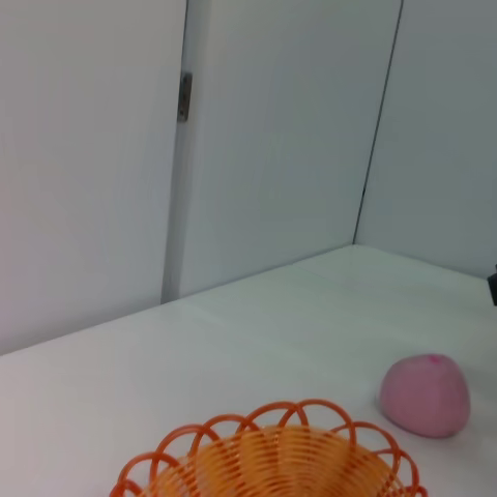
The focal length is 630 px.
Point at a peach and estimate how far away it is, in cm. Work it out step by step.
Location: (427, 393)
Edge pixels: (378, 396), (469, 396)
Size in pixels = 469 − 378 = 91 px
Physical size ≈ 6.5 cm
Distance from the camera = focal length × physical size / size in pixels = 630 × 6.5 / 91 = 45.0 cm
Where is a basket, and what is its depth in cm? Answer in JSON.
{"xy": [273, 460], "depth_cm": 36.3}
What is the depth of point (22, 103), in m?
0.444
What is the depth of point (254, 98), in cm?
64.9
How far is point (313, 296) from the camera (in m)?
0.699
